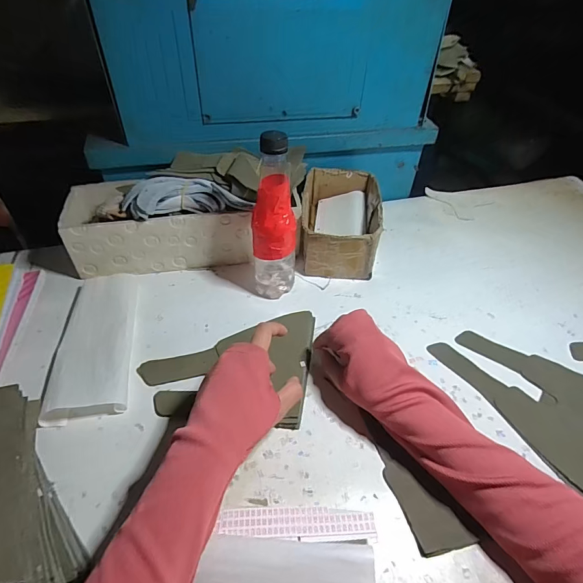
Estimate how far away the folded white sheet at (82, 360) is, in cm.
47.1
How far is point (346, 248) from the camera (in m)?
0.57
